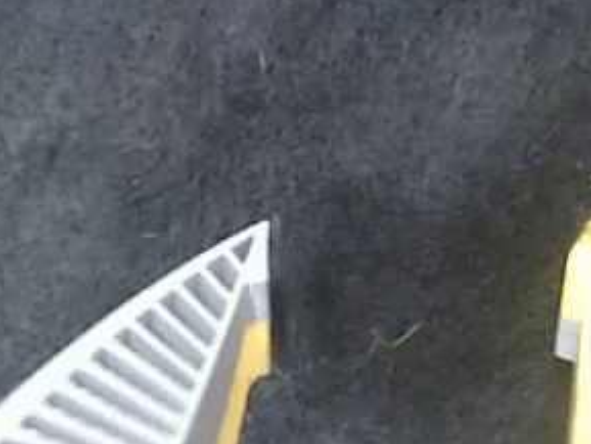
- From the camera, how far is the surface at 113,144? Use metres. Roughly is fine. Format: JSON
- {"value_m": 0.13}
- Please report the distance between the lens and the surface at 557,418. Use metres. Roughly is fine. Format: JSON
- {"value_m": 0.14}
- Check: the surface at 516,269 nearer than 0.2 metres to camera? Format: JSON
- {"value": true}
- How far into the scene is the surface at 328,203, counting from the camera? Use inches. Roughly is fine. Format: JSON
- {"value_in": 5}
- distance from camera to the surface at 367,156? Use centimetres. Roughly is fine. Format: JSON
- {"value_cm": 13}
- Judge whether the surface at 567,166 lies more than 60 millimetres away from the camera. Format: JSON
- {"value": true}
